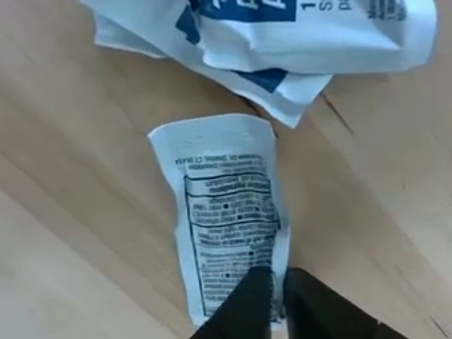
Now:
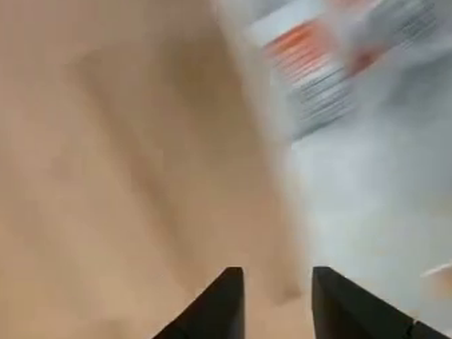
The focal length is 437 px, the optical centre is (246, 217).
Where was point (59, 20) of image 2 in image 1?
out of view
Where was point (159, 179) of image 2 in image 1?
out of view
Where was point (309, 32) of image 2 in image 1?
out of view
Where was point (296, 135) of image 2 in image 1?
out of view
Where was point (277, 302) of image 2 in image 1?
out of view
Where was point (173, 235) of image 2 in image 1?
out of view
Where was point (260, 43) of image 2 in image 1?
out of view
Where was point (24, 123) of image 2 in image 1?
out of view
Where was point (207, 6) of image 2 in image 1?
out of view
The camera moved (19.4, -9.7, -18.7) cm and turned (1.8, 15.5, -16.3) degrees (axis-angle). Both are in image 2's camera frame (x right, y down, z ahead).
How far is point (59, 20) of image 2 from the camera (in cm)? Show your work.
In image 1: out of view, so can't triangulate
Estimated depth: about 18.5 cm
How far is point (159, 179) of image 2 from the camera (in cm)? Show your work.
In image 1: out of view, so can't triangulate
Estimated depth: about 21.5 cm
